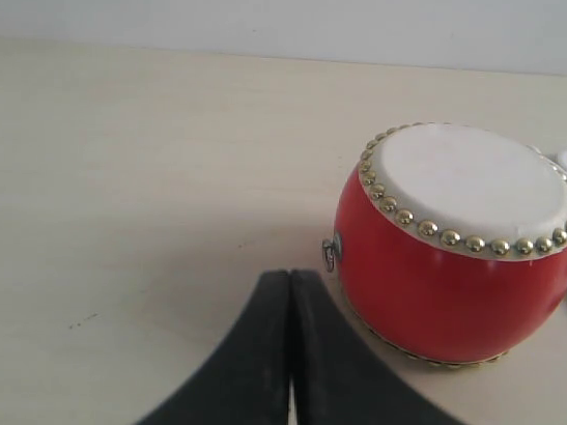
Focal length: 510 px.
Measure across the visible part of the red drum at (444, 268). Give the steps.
Real span ≈ 13.8 cm
Edges: (416, 354), (490, 133)
Span in pixels = sqrt((490 - 416)^2 + (354 - 133)^2) = 233 px
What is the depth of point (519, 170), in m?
0.280
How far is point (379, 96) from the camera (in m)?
0.596
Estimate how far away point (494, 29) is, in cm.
65.0
